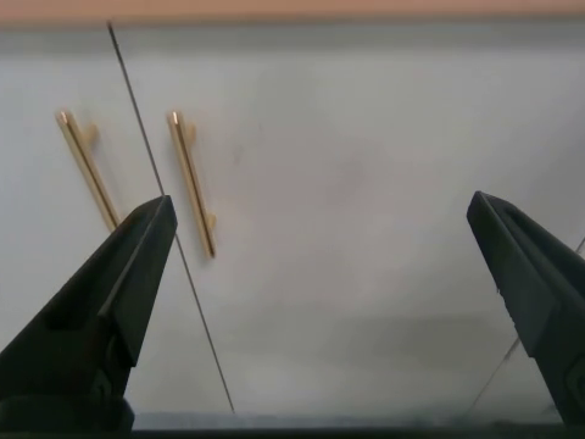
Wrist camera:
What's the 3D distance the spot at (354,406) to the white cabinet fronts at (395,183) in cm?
49.1 centimetres
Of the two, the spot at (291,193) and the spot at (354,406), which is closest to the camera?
the spot at (291,193)
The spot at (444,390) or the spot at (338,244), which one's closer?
the spot at (338,244)
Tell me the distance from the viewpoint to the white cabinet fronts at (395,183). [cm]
30.5 centimetres
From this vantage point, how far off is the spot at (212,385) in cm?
60.8 centimetres
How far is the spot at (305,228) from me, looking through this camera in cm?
34.3 centimetres
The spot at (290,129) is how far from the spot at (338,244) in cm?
12.6 centimetres
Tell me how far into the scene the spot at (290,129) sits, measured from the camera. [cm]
27.3 centimetres
